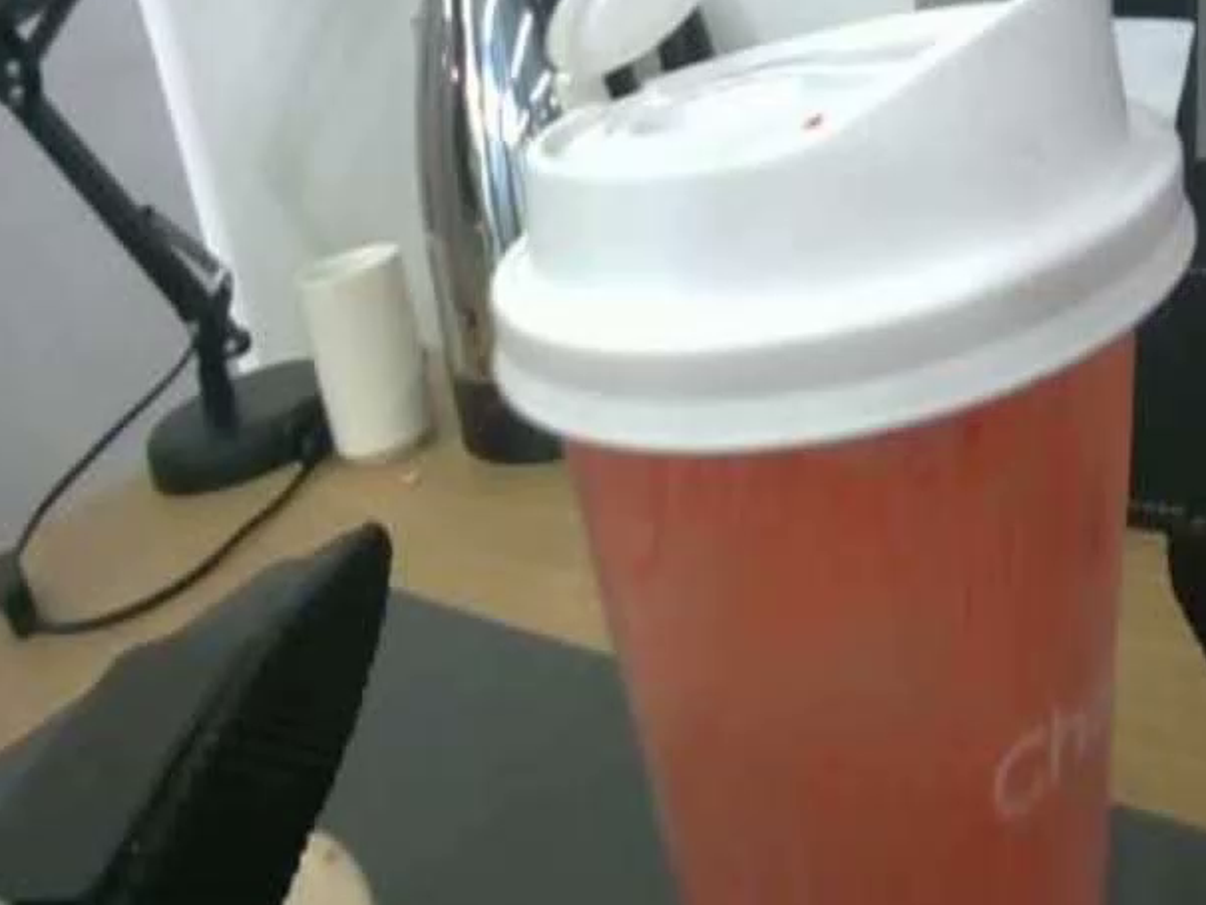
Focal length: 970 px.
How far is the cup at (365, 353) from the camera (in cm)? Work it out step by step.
Real span ≈ 6.8 cm
Edge pixels: (314, 365), (419, 342)
Span in the image = √((419 − 314)² + (365 − 342)²) = 107 px
Depth = focal length × real span ÷ span in the image = 970 × 6.8 ÷ 107 = 61.6 cm
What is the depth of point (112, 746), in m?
0.08
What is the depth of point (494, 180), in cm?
56.2
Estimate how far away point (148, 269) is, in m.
0.70
